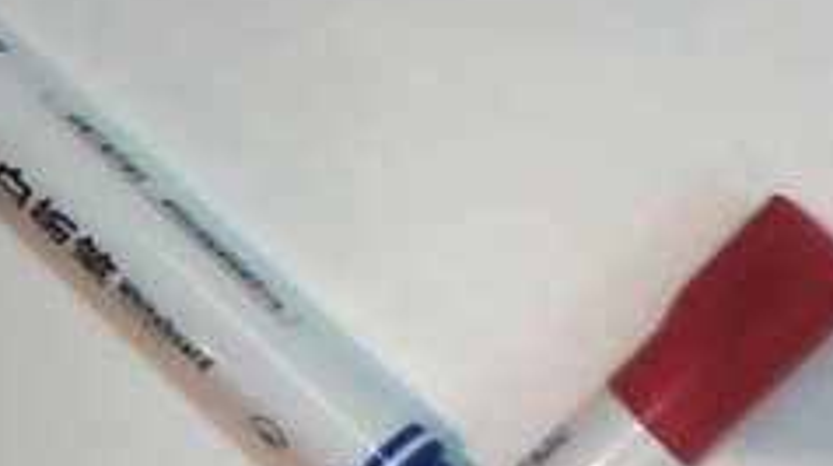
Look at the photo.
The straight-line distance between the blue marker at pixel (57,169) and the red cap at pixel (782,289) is 0.09 metres.
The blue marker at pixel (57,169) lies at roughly 0.20 metres from the camera.
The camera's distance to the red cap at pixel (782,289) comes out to 0.19 metres.
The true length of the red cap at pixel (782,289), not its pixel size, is 0.03 metres.
